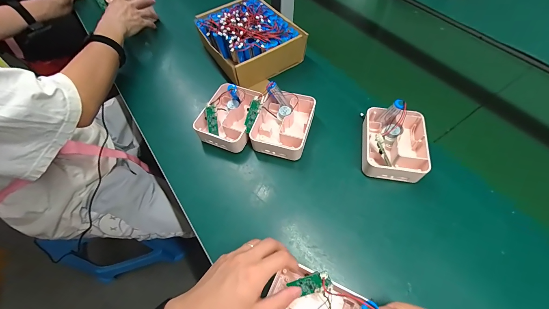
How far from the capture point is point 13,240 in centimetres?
84.3

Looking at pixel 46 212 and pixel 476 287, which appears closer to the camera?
pixel 476 287

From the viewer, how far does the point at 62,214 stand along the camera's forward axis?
55.3cm

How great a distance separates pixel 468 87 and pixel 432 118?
0.151 m

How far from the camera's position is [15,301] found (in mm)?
816

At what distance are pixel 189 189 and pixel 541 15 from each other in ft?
3.241

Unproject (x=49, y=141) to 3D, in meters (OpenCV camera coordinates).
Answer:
(-0.372, -0.021, 0.411)

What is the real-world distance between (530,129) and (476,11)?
1.539ft

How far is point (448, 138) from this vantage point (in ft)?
1.561

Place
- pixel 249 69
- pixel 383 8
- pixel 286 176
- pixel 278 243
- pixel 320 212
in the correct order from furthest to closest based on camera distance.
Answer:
pixel 383 8 → pixel 249 69 → pixel 286 176 → pixel 320 212 → pixel 278 243

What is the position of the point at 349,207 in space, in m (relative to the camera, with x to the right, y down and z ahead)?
(0.123, 0.086, 0.407)

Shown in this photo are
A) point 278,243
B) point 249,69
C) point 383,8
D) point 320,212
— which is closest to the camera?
point 278,243

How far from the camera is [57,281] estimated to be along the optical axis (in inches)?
34.48

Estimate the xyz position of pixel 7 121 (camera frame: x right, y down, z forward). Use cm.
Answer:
(-37.2, -4.6, 34.6)

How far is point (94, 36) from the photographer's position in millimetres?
509

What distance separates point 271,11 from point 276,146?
0.348m

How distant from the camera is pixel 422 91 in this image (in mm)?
636

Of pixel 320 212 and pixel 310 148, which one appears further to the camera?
pixel 310 148

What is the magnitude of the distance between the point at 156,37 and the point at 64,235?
55.1cm

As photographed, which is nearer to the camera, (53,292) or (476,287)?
(476,287)

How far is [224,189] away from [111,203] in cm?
33.7

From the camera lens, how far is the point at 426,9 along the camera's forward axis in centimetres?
70.4

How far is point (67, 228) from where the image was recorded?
57.8 cm
